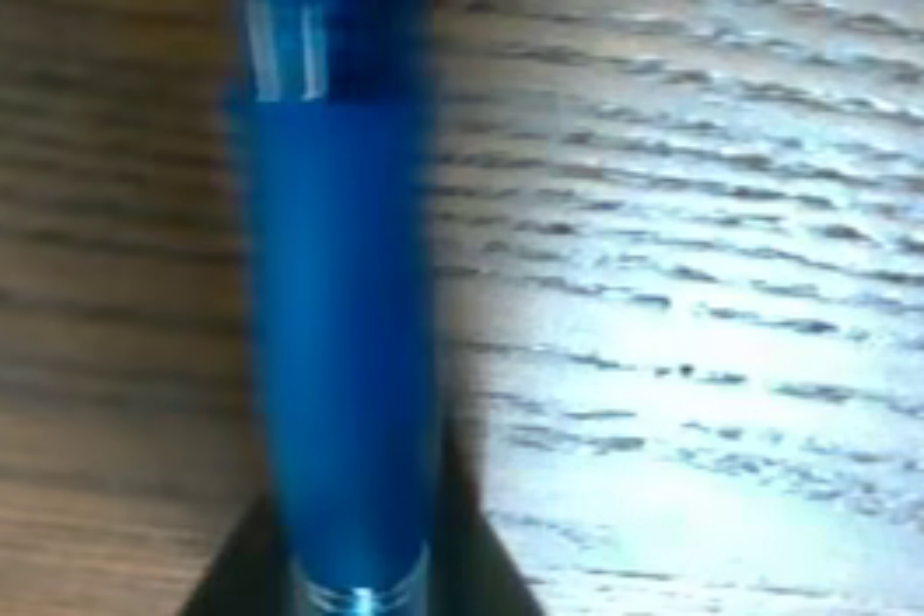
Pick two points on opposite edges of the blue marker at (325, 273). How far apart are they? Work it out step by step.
Physical size ≈ 1.2 cm
Edge pixels: (255, 276), (430, 271)
Apparent size = √((430 − 255)² + (276 − 271)²) = 175 px
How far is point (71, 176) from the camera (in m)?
0.08
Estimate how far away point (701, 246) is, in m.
0.08
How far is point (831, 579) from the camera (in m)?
0.10
